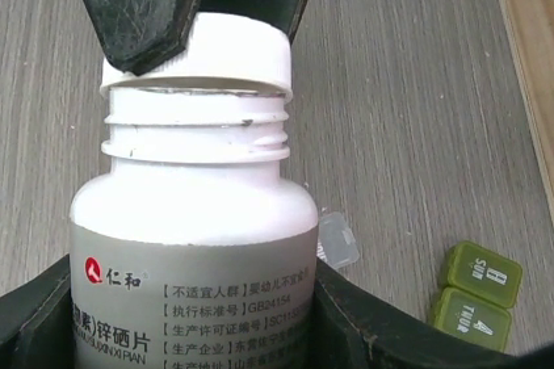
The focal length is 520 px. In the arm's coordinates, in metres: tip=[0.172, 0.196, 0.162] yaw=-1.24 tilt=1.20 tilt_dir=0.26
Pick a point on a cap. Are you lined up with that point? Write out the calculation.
Cap: pixel (229, 47)
Going straight down, the gripper lands at: (192, 254)
Offset right in the image ~ -0.004 m
Offset up in the image ~ 0.020 m
Image right, in the arm's axes = (cos(yaw), sin(yaw)) = (cos(-1.24), sin(-1.24)) = (0.325, -0.946)
Image up, in the arm's axes = (-sin(yaw), cos(yaw)) = (0.946, 0.325)
Move = offset right * image right + offset up * image up = -0.004 * (0.325, -0.946) + 0.020 * (0.946, 0.325) = (0.018, 0.010) m
New position = tip + move = (0.172, 0.196) + (0.018, 0.010) = (0.190, 0.206) m
Length of the move = sqrt(0.018**2 + 0.010**2) = 0.021 m
Lined up (within 0.02 m)? 0.021 >= 0.02, so no
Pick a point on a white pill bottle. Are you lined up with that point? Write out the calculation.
White pill bottle: pixel (194, 239)
Going straight down, the gripper lands at: (192, 254)
Offset right in the image ~ -0.009 m
Offset up in the image ~ -0.011 m (measured parallel to the ground, though from here the point appears above the landing spot)
Image right, in the arm's axes = (cos(yaw), sin(yaw)) = (cos(-1.24), sin(-1.24)) = (0.325, -0.946)
Image up, in the arm's axes = (-sin(yaw), cos(yaw)) = (0.946, 0.325)
Move = offset right * image right + offset up * image up = -0.009 * (0.325, -0.946) + (-0.011) * (0.946, 0.325) = (-0.013, 0.005) m
New position = tip + move = (0.172, 0.196) + (-0.013, 0.005) = (0.159, 0.201) m
Length of the move = sqrt((-0.013)**2 + 0.005**2) = 0.014 m
Lined up (within 0.02 m)? 0.014 < 0.02, so yes
